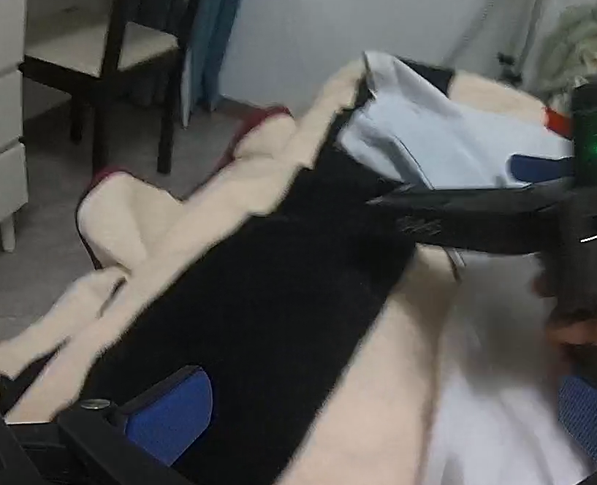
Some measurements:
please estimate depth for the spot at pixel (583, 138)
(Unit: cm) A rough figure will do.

19 cm

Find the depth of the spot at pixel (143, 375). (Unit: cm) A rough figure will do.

21 cm

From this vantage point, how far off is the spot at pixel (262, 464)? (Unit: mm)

190 mm

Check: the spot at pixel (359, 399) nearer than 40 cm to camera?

yes

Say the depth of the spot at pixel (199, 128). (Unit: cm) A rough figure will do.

176 cm

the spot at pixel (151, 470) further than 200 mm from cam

no

